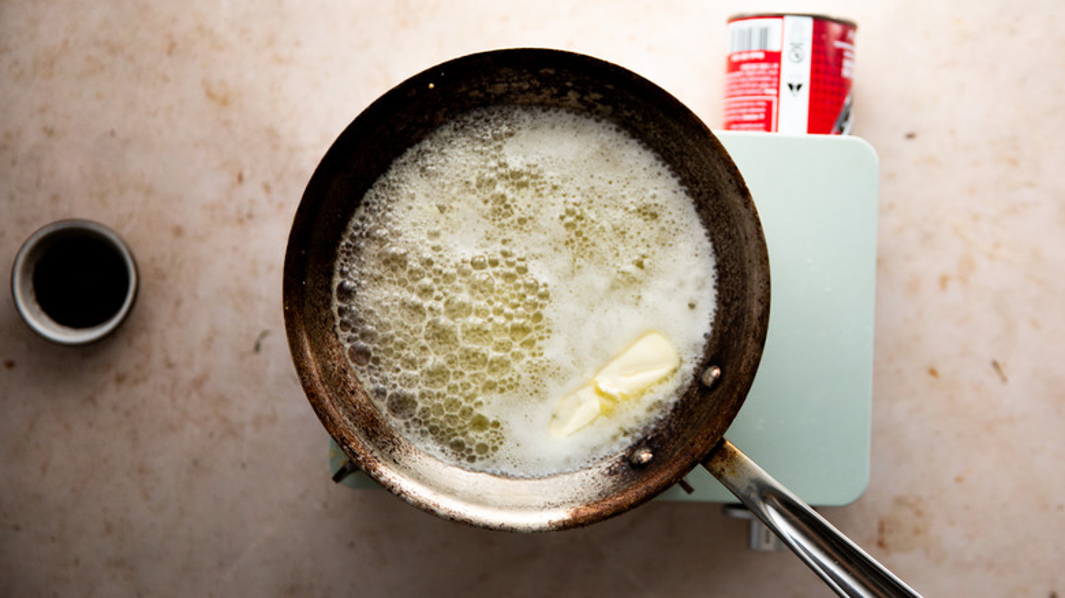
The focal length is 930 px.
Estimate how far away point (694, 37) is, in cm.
60.3
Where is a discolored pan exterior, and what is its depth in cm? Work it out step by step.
Position in the image: (419, 123)
Edges: (378, 103), (677, 479)
Apparent span = sqrt((677 - 378)^2 + (479 - 103)^2) = 480 px
Real span ≈ 24.2 cm
Distance = focal length * real span / apparent span = 930 * 24.2 / 480 = 46.9 cm
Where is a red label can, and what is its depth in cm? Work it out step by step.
Position in the image: (789, 74)
Edges: (725, 77), (852, 71)
Apparent span = sqrt((852 - 725)^2 + (77 - 71)^2) = 127 px
Real span ≈ 7.3 cm
Distance = focal length * real span / apparent span = 930 * 7.3 / 127 = 53.5 cm
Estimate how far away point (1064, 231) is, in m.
0.62
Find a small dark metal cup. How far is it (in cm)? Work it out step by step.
Position in the image: (74, 281)
Edges: (17, 307), (131, 255)
Apparent span = sqrt((131 - 17)^2 + (307 - 255)^2) = 125 px
Real span ≈ 7.9 cm
Distance = focal length * real span / apparent span = 930 * 7.9 / 125 = 58.8 cm
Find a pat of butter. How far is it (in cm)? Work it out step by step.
Position in the image: (617, 382)
Edges: (550, 429), (672, 344)
Apparent span = sqrt((672 - 550)^2 + (429 - 344)^2) = 149 px
Real span ≈ 7.6 cm
Distance = focal length * real span / apparent span = 930 * 7.6 / 149 = 47.4 cm
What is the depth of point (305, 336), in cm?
45.8
